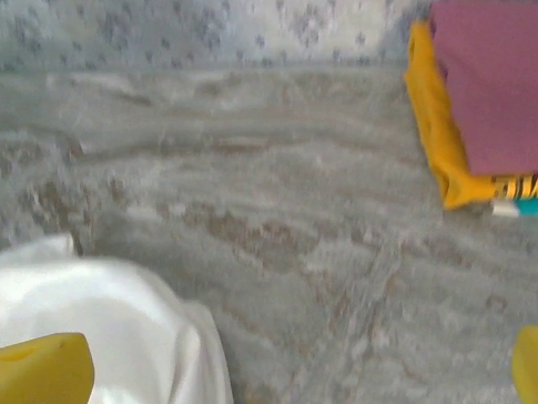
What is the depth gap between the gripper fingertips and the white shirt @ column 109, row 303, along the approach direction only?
0.156 metres
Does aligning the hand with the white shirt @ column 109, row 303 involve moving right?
no
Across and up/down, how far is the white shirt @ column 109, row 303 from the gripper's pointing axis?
left: 0.125 metres, then down: 0.119 metres
